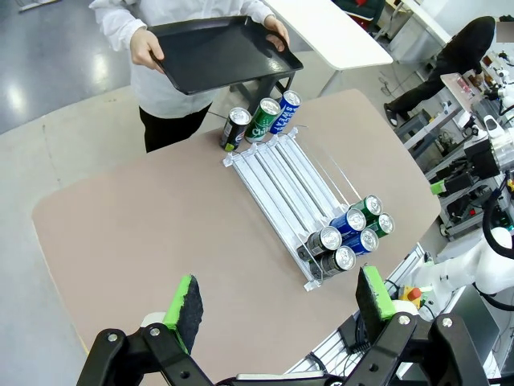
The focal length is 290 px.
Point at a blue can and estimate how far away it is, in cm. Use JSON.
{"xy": [350, 223], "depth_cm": 59.8}
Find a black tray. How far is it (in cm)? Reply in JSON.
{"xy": [218, 52], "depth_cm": 62.7}
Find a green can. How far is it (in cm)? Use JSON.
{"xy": [370, 205], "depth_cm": 64.2}
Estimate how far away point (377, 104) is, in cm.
271.8
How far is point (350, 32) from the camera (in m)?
1.34
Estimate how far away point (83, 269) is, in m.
0.51
